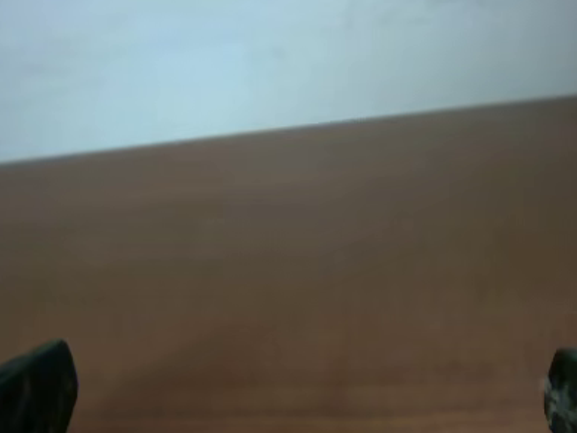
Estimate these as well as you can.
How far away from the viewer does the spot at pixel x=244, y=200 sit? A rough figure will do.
About 49 cm.
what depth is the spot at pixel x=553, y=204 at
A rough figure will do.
About 40 cm.
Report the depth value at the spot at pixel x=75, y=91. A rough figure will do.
About 62 cm.
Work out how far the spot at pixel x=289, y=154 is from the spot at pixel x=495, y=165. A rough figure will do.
About 23 cm.
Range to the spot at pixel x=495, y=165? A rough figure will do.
About 46 cm.
